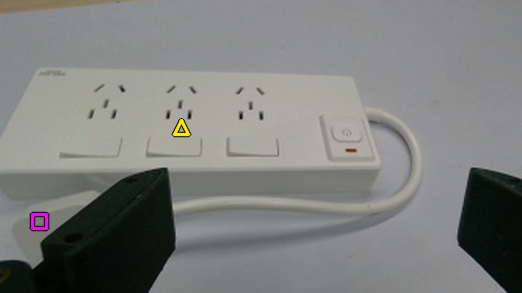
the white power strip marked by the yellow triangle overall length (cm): 21.0
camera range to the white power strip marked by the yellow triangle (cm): 20.2
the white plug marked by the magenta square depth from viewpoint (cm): 14.6
